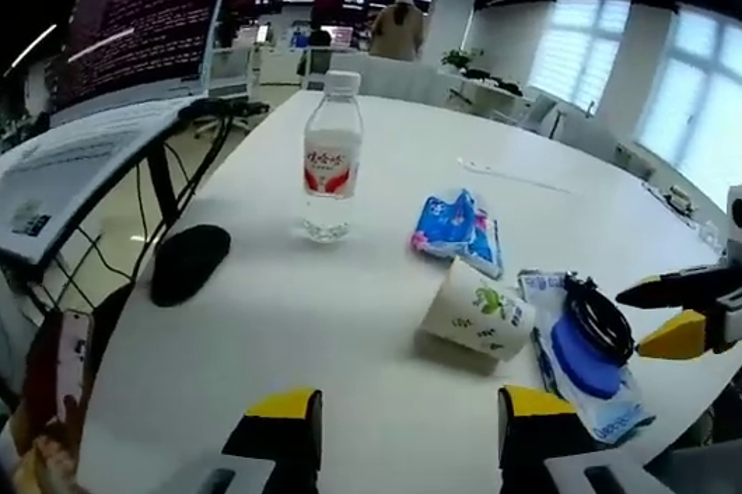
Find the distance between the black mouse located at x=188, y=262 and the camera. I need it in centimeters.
~21.6cm
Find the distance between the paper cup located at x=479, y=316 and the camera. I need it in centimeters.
~21.1cm
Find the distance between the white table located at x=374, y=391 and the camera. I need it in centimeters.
~20.0cm
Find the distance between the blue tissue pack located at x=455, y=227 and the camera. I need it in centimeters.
~36.6cm
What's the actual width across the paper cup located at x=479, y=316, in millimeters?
~55mm
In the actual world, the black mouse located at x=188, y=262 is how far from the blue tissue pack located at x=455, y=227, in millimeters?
~304mm
